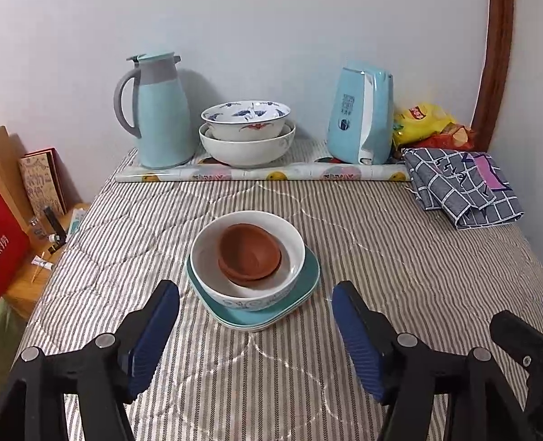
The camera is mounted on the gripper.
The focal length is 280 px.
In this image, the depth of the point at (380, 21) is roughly 486 mm.
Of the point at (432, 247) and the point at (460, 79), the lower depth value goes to the point at (432, 247).
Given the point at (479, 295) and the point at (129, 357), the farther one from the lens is the point at (479, 295).
